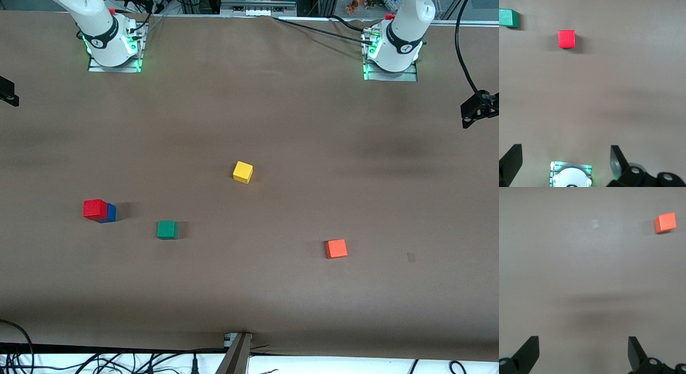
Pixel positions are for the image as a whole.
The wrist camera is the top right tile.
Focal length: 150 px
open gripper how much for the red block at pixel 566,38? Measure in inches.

2.0

